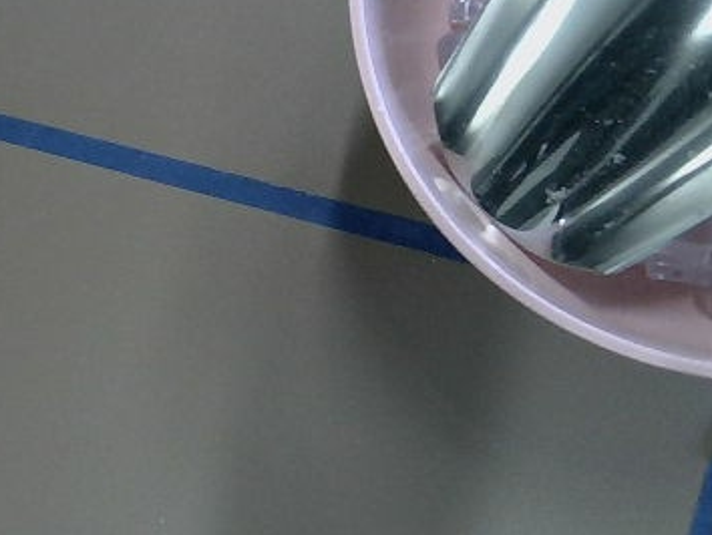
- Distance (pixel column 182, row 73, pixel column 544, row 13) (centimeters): 14.8
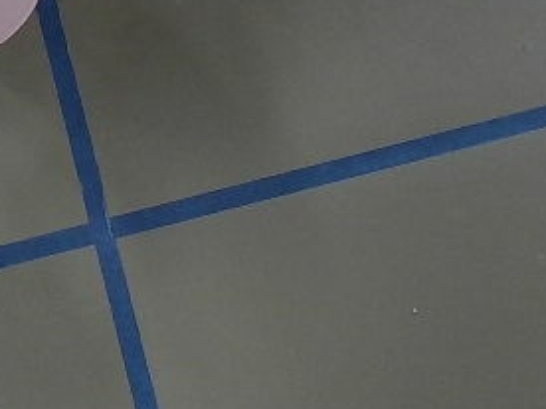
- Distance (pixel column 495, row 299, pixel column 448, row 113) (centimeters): 8.5
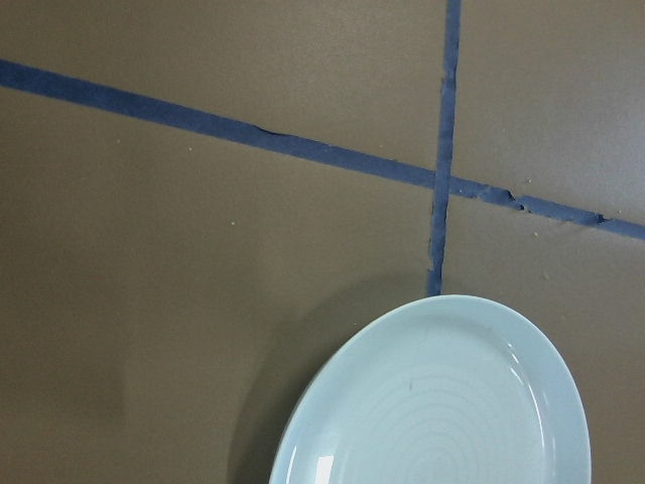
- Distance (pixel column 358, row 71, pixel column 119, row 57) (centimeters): 11.0
